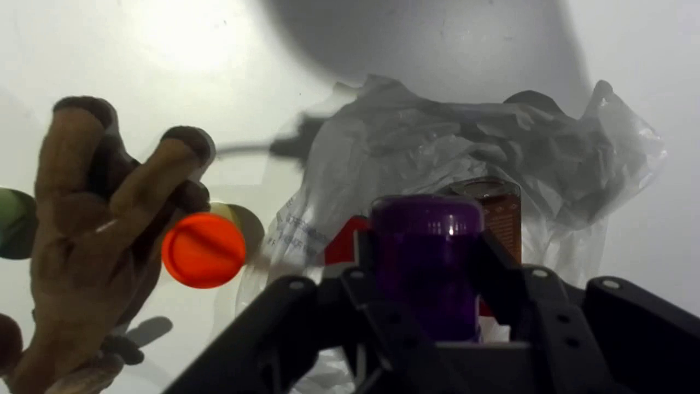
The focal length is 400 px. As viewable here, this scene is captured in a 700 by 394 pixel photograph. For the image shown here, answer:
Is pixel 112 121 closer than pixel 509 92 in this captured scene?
Yes

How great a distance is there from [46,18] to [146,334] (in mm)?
237

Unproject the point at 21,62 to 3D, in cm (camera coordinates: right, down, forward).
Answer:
(-21.4, -9.0, 26.2)

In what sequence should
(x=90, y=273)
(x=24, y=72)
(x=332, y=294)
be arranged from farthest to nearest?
(x=24, y=72) > (x=90, y=273) > (x=332, y=294)

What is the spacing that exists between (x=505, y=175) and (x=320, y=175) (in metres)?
0.155

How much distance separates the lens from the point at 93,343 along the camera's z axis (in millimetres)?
268

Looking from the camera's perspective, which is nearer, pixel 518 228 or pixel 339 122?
pixel 339 122

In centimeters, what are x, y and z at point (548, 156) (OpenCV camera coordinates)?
(14.7, -3.2, 29.9)

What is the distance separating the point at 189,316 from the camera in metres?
0.329

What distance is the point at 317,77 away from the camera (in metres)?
0.296

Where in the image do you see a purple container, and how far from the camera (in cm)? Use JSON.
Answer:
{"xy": [427, 219], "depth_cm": 15.5}

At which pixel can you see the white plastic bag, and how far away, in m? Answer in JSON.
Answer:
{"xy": [394, 131], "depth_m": 0.277}

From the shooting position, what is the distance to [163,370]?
1.112 feet

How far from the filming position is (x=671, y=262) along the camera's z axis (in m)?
0.401

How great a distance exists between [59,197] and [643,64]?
43.5 cm

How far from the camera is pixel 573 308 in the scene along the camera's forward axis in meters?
0.100

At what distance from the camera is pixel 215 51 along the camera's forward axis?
279mm

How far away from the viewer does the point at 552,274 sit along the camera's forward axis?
0.411ft

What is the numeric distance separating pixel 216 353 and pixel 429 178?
9.70 inches
